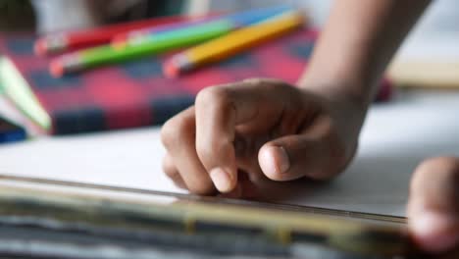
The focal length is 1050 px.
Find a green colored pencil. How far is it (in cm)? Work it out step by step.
Pixel: (138, 48)
Endpoints: (50, 68), (232, 26)
Apparent size = √((232 - 50)² + (68 - 26)²) = 187 px
Real size ≈ 11.8 cm
Depth = focal length × real size / apparent size = 1050 × 11.8 / 187 = 66.3 cm
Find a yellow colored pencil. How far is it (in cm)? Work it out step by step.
Pixel: (232, 43)
Endpoints: (164, 70), (303, 16)
Apparent size = √((303 - 164)² + (70 - 16)²) = 149 px
Real size ≈ 9.5 cm
Depth = focal length × real size / apparent size = 1050 × 9.5 / 149 = 66.9 cm
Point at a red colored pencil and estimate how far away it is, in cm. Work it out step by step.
Pixel: (95, 35)
Endpoints: (34, 49), (187, 16)
Apparent size = √((187 - 34)² + (49 - 16)²) = 157 px
Real size ≈ 10.3 cm
Depth = focal length × real size / apparent size = 1050 × 10.3 / 157 = 68.9 cm
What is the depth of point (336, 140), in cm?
48.5
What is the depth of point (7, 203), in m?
0.358
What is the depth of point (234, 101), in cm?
46.0
